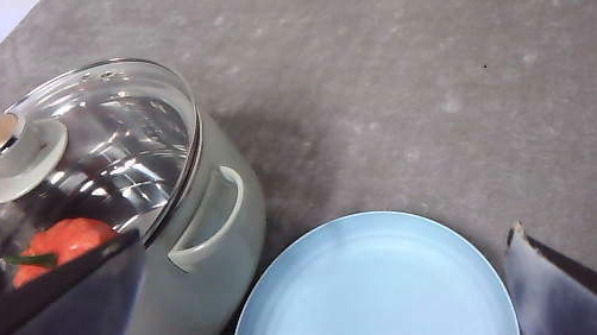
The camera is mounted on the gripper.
If I tell the robot to shift its gripper leftward in the camera frame, will that help it reach the pumpkin located at [67, 238]?
A) yes B) no
Answer: A) yes
Would nudging the camera leftward bring the pumpkin located at [67, 238] closer to the middle of the view?
A) no B) yes
Answer: B) yes
